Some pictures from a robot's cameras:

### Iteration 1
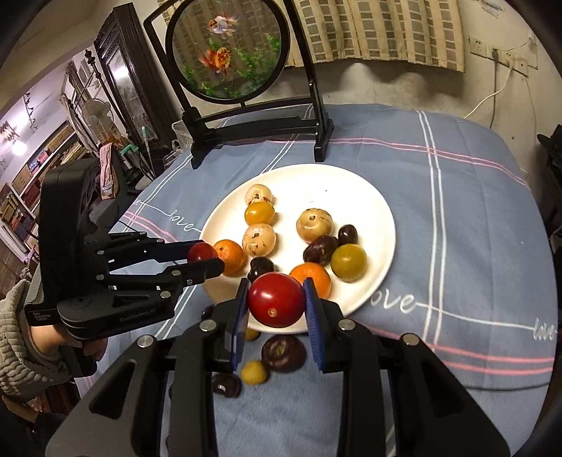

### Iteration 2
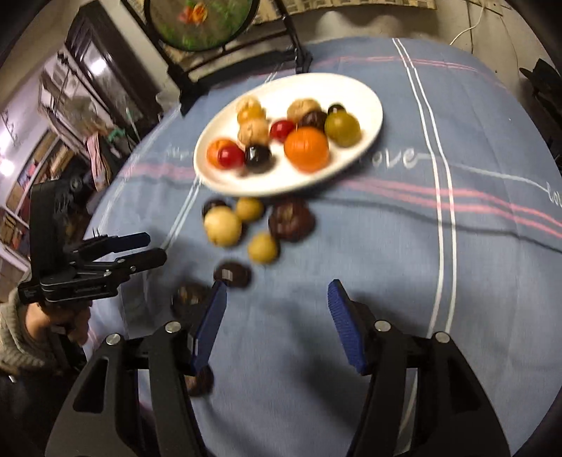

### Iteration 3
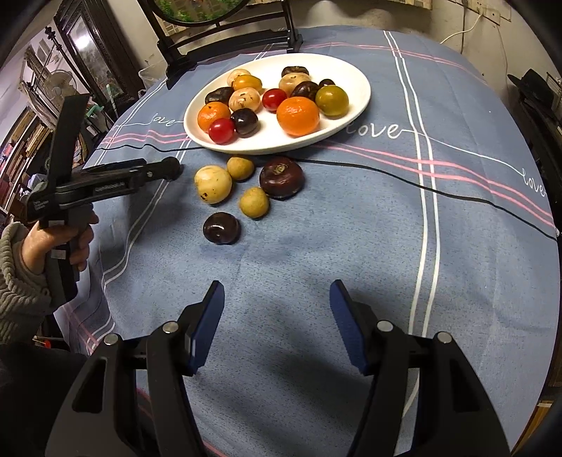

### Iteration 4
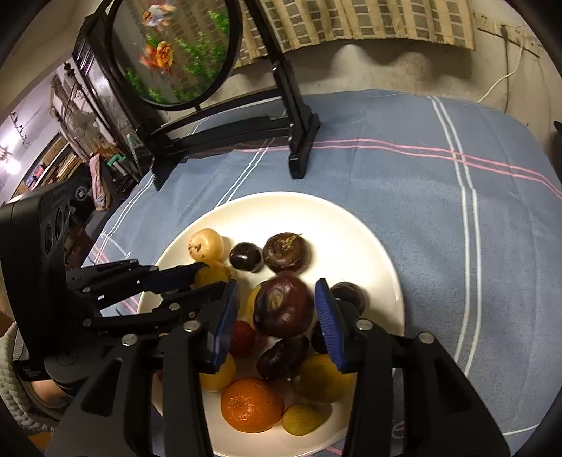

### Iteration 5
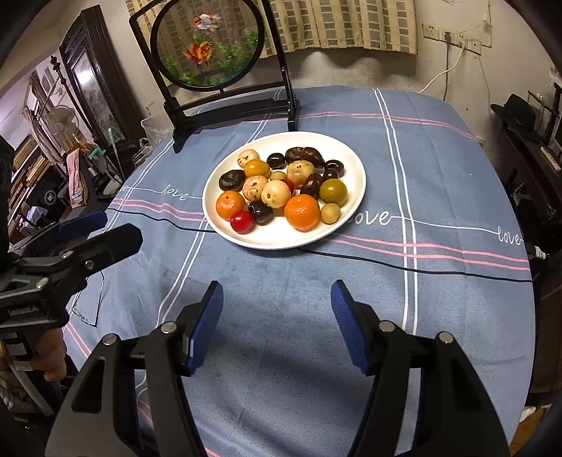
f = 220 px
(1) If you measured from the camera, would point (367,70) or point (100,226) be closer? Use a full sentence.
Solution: Of point (367,70) and point (100,226), the shallower in depth is point (100,226).
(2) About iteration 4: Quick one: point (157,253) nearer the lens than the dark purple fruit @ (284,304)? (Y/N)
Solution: N
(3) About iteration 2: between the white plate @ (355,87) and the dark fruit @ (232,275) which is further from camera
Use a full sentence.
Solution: Given the white plate @ (355,87) and the dark fruit @ (232,275), the farther one from the lens is the white plate.
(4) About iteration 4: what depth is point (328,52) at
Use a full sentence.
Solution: Point (328,52) lies at roughly 63.0 cm from the camera.
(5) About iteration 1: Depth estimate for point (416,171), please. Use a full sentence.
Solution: The camera depth at point (416,171) is 28.5 cm.
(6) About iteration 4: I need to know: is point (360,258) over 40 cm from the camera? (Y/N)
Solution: N
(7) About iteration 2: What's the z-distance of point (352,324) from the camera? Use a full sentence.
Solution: Seen from the camera, point (352,324) lies at a depth of 7.9 cm.
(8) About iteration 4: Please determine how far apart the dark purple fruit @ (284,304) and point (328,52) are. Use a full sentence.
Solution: A string stretched from the dark purple fruit @ (284,304) to point (328,52) would measure 92.8 cm.
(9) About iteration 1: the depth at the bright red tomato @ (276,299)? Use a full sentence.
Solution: Relative to the camera, the bright red tomato @ (276,299) sits at a depth of 10.0 cm.
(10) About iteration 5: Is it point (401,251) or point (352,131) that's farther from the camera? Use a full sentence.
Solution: When point (401,251) and point (352,131) are compared by camera distance, the farther is point (352,131).
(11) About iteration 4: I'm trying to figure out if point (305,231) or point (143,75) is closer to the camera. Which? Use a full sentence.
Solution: Between point (305,231) and point (143,75), the lens is nearest to point (305,231).
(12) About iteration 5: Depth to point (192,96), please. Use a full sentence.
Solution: Measured from the camera, point (192,96) is 114.9 cm away.
